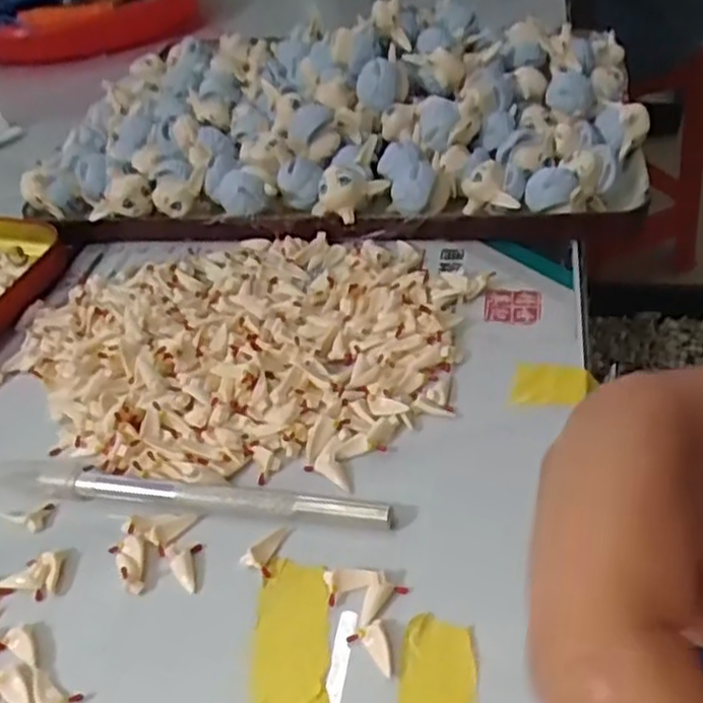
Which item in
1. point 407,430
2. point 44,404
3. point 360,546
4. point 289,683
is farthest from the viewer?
point 44,404

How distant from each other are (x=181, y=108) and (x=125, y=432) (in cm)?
23.0

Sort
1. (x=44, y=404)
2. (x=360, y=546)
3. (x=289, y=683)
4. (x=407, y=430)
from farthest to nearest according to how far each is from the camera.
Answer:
1. (x=44, y=404)
2. (x=407, y=430)
3. (x=360, y=546)
4. (x=289, y=683)

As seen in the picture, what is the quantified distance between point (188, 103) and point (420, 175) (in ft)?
0.553

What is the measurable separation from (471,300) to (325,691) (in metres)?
0.170

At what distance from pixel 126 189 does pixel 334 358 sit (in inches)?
5.54

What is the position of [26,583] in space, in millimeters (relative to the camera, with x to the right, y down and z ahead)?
(-96, 69, 227)

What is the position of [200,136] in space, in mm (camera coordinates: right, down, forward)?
(-76, -108, 394)

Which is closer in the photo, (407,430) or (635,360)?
(407,430)

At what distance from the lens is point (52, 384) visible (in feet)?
0.955

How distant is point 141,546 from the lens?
9.15 inches

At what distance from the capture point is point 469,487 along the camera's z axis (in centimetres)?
24.0

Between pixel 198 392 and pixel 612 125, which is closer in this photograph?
pixel 198 392

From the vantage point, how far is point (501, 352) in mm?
284

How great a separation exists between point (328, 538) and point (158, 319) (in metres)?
0.126

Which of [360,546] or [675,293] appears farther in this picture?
[675,293]

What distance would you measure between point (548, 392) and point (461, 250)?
100 mm

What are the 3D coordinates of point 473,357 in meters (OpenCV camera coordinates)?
(0.046, 0.002, 0.285)

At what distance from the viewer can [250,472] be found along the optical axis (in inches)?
9.99

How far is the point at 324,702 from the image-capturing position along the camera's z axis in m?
0.190

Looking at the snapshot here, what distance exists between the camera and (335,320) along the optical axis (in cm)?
30.4

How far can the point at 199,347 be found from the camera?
0.294 m

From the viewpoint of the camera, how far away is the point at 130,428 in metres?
0.269
